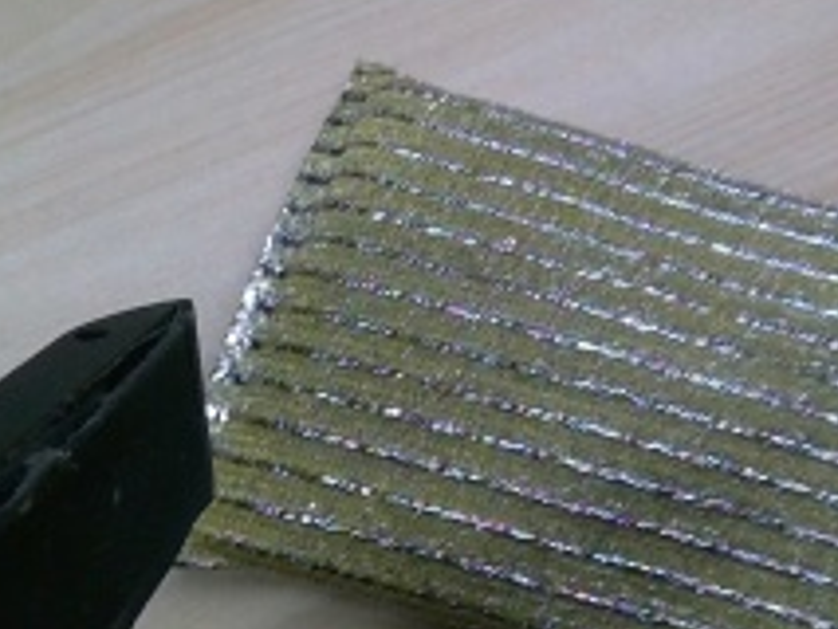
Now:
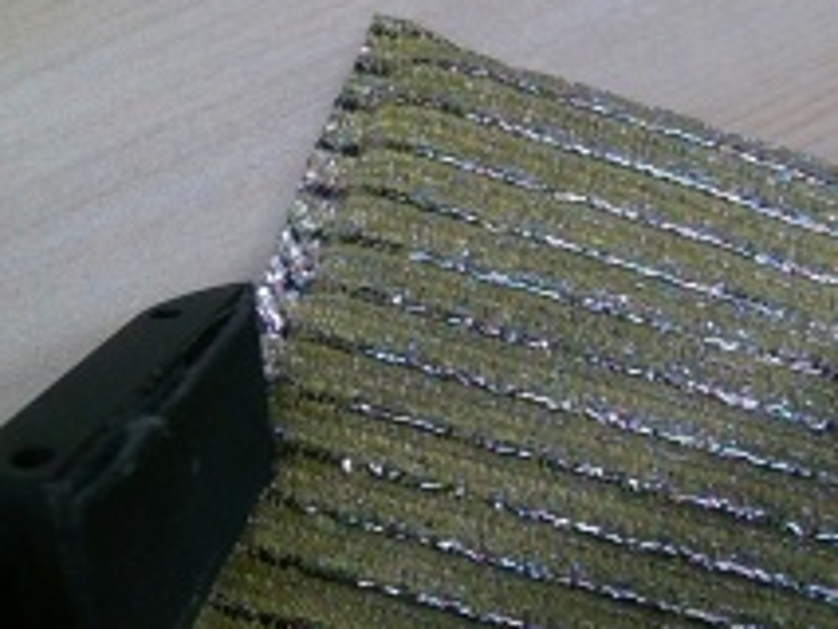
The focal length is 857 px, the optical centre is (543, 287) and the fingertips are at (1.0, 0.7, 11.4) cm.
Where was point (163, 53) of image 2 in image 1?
[207, 87]
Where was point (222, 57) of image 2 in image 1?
[250, 89]
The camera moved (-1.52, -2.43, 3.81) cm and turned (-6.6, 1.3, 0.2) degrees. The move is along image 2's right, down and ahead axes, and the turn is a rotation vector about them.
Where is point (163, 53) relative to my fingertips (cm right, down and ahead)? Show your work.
Match in image 1: (207, 87)
Lens distortion: small
Without the rotation = (207, 87) rotated by (6.6, -1.3, -0.2) degrees = (171, -22)
Shift in y = -22 - 53 = -75 px
Pixels from centre = -22 - 287 = -309 px
Depth = (focal length * move down - pixels from centre * move ahead) / shift = (857 * (-2.43) - (-309) * 3.81) / (-75) = (-2082.51 - (-1177.29)) / (-75) = -905.22 / (-75) = 12.1 cm
Right of the camera = (x - centre x) * depth / focal length = (163 - 543) * 12.1 / 857 = -5.4 cm
Down from the camera = (y - centre y) * depth / focal length = (53 - 287) * 12.1 / 857 = -3.3 cm
Offset = (right, down, depth) - fingertips = (-5.4, -3.3, 12.1) - (1.0, 0.7, 11.4) = (-6.4, -4.0, 0.7) cm
Is that point where the fingertips would close? no
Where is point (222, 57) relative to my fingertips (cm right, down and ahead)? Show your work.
Match in image 1: (250, 89)
Lens distortion: small
Without the rotation = (250, 89) rotated by (6.6, -1.3, -0.2) degrees = (217, -19)
Shift in y = -19 - 57 = -76 px
Pixels from centre = -19 - 287 = -306 px
Depth = (focal length * move down - pixels from centre * move ahead) / shift = (857 * (-2.43) - (-306) * 3.81) / (-76) = (-2082.51 - (-1165.86)) / (-76) = -916.65 / (-76) = 12.1 cm
Right of the camera = (x - centre x) * depth / focal length = (222 - 543) * 12.1 / 857 = -4.5 cm
Down from the camera = (y - centre y) * depth / focal length = (57 - 287) * 12.1 / 857 = -3.2 cm
Offset = (right, down, depth) - fingertips = (-4.5, -3.2, 12.1) - (1.0, 0.7, 11.4) = (-5.5, -3.9, 0.7) cm
Is that point where the fingertips would close? no
